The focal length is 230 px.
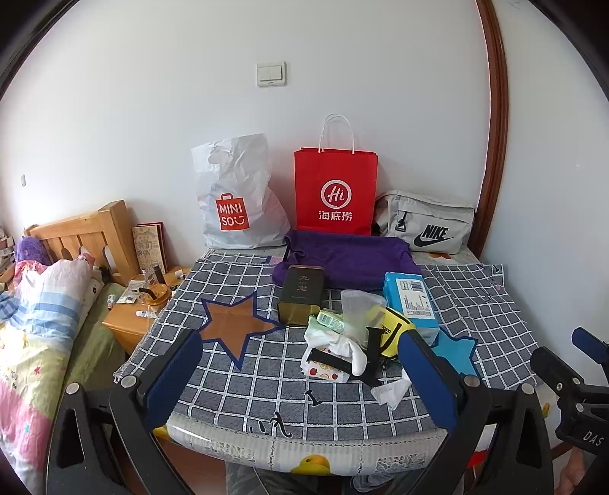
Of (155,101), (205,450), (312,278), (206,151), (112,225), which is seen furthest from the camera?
(112,225)

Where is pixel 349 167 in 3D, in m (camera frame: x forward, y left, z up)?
(0.579, -0.130, 0.259)

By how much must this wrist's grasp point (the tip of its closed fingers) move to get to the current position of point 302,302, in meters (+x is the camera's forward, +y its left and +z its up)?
(0.278, -0.004, -0.032)

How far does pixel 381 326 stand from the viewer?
1.244ft

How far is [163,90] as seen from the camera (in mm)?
539

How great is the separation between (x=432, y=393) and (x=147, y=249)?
1.03m

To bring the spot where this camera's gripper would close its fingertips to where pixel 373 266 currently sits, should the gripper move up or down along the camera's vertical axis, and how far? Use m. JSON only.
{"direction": "up", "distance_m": 0.031}

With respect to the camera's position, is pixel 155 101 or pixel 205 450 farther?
pixel 155 101

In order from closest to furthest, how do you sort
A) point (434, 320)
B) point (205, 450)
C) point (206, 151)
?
point (205, 450) → point (434, 320) → point (206, 151)

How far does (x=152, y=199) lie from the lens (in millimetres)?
767

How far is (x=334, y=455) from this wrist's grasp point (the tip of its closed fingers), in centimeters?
25.2

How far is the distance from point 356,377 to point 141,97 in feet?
3.51

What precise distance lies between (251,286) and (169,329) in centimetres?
21.5

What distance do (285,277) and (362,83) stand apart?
620 mm

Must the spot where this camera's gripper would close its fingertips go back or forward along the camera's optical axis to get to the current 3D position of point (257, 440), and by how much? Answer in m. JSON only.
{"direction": "forward", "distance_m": 0.125}

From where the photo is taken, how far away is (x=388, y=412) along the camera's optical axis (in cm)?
28.5

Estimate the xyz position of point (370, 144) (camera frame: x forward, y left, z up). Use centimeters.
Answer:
(64.4, -22.1, 37.8)

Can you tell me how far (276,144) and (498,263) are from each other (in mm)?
896

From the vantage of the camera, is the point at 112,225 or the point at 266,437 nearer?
the point at 266,437

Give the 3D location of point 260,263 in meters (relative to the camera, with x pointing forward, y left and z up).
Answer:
(0.616, 0.106, 0.004)

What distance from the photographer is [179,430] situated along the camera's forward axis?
250mm

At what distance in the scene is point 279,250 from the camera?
0.67 m

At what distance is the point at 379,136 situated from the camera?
628mm

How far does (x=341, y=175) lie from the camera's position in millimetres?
592

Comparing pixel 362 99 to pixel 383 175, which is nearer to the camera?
pixel 362 99

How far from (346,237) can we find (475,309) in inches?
16.44

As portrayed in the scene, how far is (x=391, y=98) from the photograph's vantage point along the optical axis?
55.4 cm
